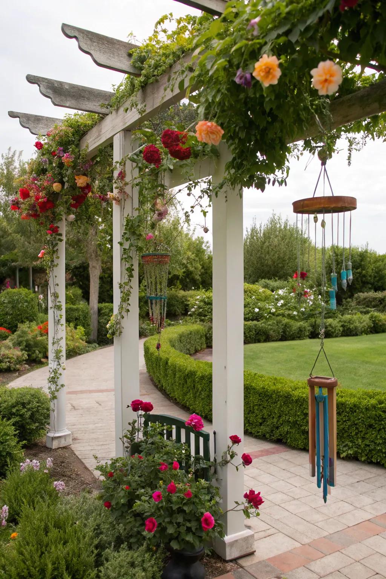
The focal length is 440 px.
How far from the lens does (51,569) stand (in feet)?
6.46

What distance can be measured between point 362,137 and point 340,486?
2.84 metres

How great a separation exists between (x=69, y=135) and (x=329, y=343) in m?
8.93

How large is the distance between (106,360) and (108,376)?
5.36 feet

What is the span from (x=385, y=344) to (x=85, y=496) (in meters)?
9.55

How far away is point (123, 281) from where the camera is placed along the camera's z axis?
3258mm

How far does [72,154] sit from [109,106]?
2.58 ft

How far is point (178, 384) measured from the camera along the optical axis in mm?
6387

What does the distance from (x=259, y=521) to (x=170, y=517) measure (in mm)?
1160

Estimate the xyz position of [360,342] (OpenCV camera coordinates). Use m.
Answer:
(4.25, 1.35, 11.24)

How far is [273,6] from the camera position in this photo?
1.53 meters

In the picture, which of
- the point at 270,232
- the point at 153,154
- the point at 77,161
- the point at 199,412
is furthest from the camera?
the point at 270,232

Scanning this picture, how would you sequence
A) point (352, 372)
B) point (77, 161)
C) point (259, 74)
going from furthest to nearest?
point (352, 372), point (77, 161), point (259, 74)

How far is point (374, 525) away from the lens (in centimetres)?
312

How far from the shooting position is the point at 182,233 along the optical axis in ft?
50.1

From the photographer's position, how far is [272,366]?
334 inches

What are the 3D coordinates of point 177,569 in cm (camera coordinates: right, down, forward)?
(-8, 146, 229)

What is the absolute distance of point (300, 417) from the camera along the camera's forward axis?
4.61 metres

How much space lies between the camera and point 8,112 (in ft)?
13.9

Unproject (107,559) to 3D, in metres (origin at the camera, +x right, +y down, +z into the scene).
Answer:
(-0.44, 1.39, 2.28)

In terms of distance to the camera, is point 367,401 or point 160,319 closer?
point 160,319

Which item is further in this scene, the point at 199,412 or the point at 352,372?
the point at 352,372

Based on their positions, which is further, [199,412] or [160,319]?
[199,412]
